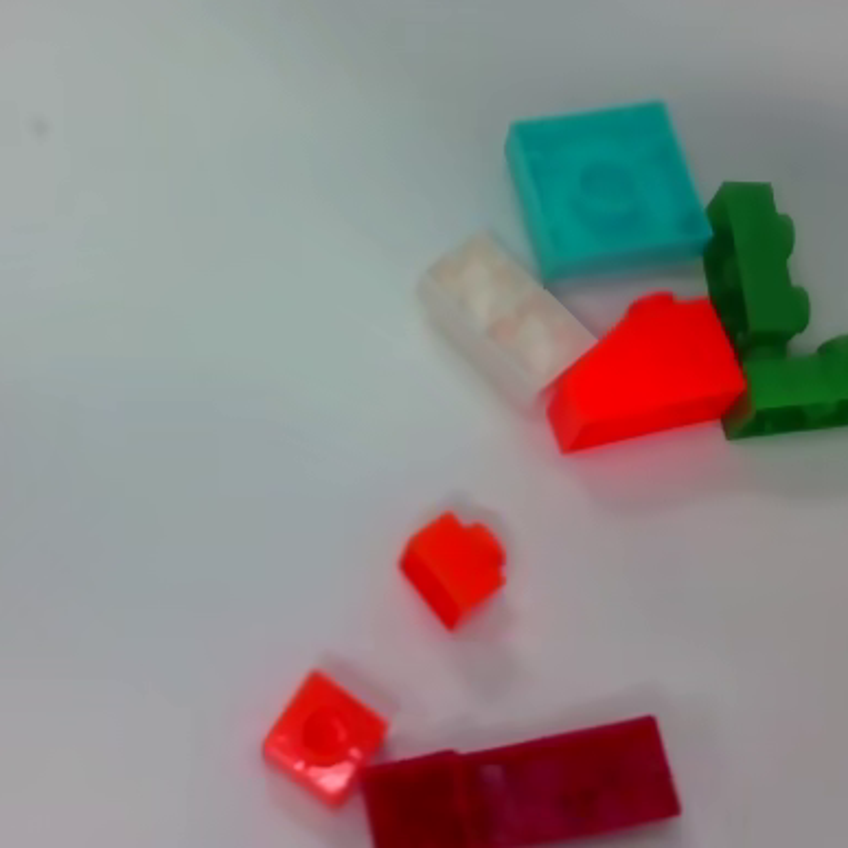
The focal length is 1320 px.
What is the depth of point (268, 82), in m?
0.277
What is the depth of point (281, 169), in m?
0.268
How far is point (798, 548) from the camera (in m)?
0.240
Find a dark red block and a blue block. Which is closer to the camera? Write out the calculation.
Dark red block: at (599, 781), depth ≈ 21.2 cm
Blue block: at (603, 180), depth ≈ 25.8 cm
Compare the depths: 21.2 < 25.8
Closer: dark red block
